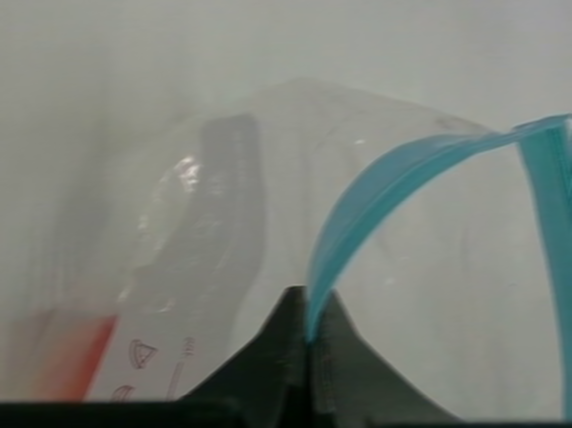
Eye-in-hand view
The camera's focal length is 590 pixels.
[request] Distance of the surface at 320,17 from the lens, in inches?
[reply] roughly 13.7 inches
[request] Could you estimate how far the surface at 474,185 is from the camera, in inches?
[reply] roughly 18.1 inches
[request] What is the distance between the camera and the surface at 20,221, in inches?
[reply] roughly 8.9 inches
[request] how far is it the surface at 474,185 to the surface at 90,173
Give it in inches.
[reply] roughly 12.3 inches
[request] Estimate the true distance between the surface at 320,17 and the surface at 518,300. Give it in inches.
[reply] roughly 11.8 inches
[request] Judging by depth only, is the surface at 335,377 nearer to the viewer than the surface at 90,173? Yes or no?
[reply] yes
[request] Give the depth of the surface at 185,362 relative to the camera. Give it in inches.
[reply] roughly 10.1 inches
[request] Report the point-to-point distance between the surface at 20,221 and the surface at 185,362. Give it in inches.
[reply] roughly 3.5 inches
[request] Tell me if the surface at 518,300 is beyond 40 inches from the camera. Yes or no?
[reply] no
